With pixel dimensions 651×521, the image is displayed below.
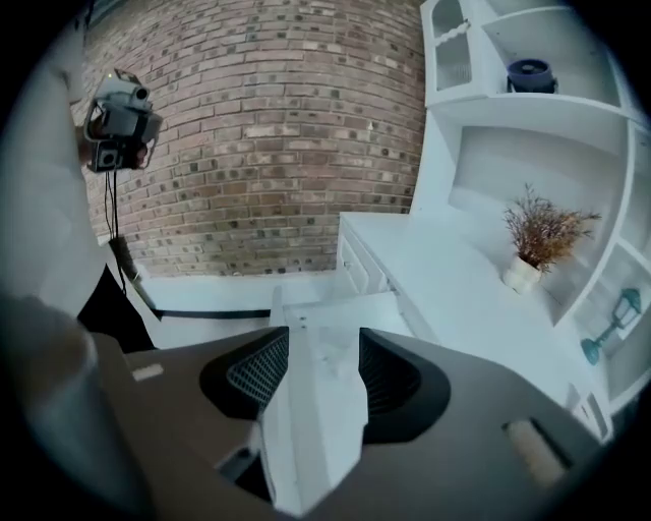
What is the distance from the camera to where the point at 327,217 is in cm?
76.9

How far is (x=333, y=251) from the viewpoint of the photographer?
0.891 metres

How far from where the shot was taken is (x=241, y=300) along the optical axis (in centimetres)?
93.5

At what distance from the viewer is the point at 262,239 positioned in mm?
768

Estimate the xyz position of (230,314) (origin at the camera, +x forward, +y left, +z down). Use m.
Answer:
(0.972, 0.697, 0.426)

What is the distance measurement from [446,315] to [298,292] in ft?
2.854

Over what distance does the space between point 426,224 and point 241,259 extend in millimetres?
952

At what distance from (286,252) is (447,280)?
74.3 cm

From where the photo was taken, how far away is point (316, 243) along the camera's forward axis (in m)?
0.843

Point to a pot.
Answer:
(524,269)

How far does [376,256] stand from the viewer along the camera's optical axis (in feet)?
1.166

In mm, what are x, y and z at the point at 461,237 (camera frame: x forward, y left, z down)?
(492, -539, -75)

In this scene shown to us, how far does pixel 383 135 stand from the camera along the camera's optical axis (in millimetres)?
587

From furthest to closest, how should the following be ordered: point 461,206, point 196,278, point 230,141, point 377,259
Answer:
point 196,278 → point 461,206 → point 230,141 → point 377,259

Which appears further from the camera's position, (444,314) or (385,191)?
(385,191)

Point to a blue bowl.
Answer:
(529,73)

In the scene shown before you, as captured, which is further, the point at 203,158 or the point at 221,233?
the point at 221,233

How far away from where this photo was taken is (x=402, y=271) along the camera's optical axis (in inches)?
12.04

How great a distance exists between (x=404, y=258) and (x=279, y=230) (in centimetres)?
61.1
